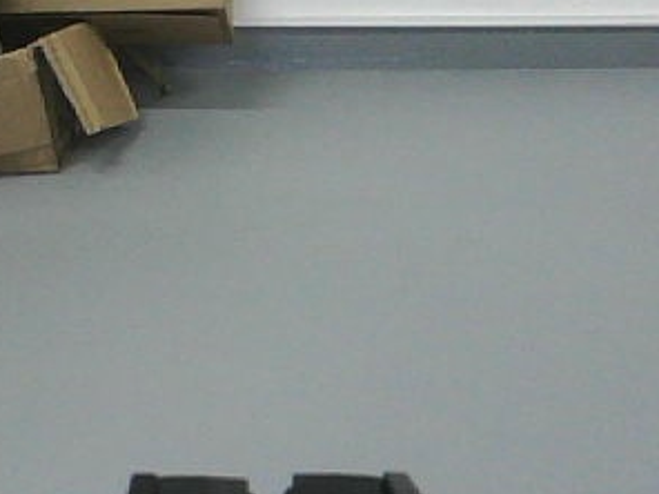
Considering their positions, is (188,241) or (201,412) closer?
(201,412)

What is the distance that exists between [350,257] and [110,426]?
0.573 metres

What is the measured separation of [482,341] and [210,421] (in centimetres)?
44.4

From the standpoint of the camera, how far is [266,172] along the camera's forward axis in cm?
219.1

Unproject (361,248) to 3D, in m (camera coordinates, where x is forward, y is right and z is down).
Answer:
(1.940, 0.056, 0.002)

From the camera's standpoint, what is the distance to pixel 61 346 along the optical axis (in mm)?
1685

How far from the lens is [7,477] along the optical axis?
1.429 m

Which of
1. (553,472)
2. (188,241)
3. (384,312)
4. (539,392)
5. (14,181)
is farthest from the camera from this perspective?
(14,181)

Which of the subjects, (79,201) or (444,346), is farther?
(79,201)

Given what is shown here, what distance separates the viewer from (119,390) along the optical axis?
1.589 m

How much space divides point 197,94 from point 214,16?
28.7 centimetres

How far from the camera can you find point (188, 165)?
87.43 inches

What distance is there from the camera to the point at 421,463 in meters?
1.449

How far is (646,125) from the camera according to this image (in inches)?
93.97

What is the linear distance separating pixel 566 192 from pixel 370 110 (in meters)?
0.528

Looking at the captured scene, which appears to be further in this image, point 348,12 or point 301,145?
point 348,12

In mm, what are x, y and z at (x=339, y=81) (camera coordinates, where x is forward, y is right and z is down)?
(2608, 23, -390)

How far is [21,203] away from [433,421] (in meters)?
0.966

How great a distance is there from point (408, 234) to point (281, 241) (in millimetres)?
228

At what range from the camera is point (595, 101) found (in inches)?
98.01

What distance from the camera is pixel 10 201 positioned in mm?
2091

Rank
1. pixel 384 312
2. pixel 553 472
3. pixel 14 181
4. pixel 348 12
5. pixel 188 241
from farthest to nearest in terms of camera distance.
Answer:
pixel 348 12, pixel 14 181, pixel 188 241, pixel 384 312, pixel 553 472

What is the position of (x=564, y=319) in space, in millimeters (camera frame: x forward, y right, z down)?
(1758, 367, 114)
